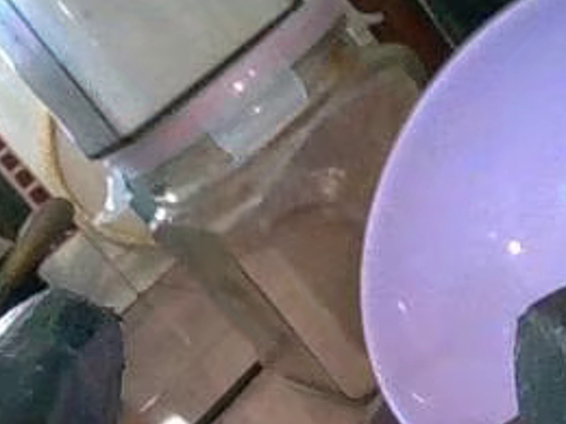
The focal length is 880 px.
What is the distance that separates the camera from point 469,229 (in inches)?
11.03

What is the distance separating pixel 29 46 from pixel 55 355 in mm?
284

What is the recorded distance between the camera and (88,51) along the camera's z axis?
327 millimetres

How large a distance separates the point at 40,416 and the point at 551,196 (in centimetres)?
22.5

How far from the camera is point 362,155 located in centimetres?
33.3

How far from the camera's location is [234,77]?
32.9cm

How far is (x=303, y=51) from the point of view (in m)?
0.332

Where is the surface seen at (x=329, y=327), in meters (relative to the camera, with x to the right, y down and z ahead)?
(0.018, 0.045, 0.340)

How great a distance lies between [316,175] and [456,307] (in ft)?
0.267

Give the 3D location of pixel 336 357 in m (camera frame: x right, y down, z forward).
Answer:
(0.021, 0.058, 0.346)

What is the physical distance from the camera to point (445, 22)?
0.391 meters

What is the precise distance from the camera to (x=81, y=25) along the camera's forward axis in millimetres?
324

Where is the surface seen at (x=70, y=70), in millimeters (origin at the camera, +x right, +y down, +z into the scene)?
(-81, -54, 336)

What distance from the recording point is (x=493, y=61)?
271mm

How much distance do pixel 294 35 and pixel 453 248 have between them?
108mm

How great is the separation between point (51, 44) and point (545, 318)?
27.3 centimetres

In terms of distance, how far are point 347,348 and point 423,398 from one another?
0.084 m

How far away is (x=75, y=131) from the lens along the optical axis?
1.211ft
